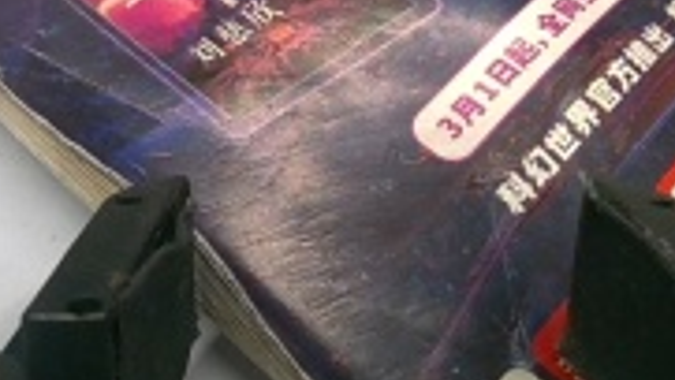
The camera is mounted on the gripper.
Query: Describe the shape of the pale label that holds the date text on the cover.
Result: A rounded bar
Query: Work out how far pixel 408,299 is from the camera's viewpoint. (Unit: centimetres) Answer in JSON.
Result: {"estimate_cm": 11.1}
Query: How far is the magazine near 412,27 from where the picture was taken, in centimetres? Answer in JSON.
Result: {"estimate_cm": 13.2}
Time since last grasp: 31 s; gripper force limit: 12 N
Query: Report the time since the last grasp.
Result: 31 s
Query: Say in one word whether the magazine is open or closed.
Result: Closed
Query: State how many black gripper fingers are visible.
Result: Two fingers
